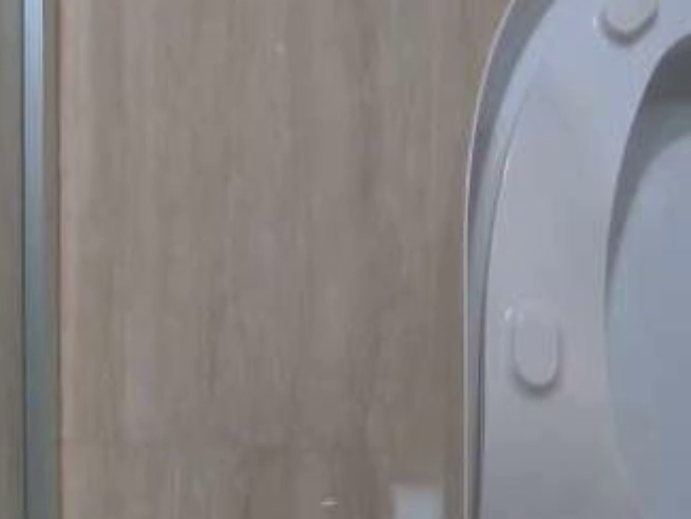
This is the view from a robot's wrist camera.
How far does point (534,354) lie from the point of view of this shot?
[A] 30 inches
[B] 18 inches
B
Where along the depth axis is point (147,222), counting from the camera?
[A] 69 inches
[B] 14 inches
[C] 6 inches
[D] 31 inches
D
Is point (670,464) less than 40 inches out from the lens?
[A] No
[B] Yes
B
Answer this for the image: point (536,28) closer to the camera than point (73,145)?
[A] No
[B] Yes
B
At what distance from the camera does point (587,483) appear?
[A] 37 inches
[B] 18 inches
[C] 9 inches
B
how far between point (536,28) and point (534,354)
[A] 7 inches
[B] 15 inches
A
